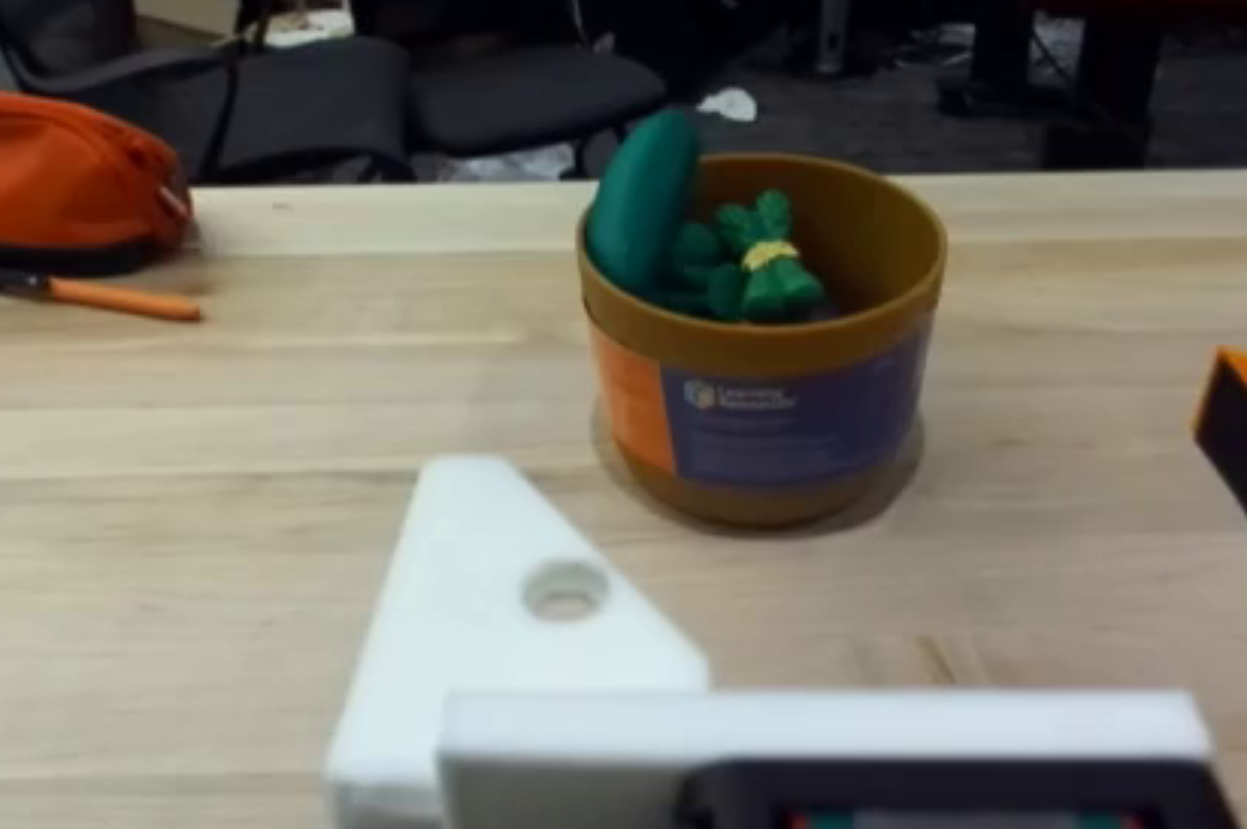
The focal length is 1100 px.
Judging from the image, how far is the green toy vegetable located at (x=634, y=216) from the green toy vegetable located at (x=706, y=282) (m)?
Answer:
0.038 meters.
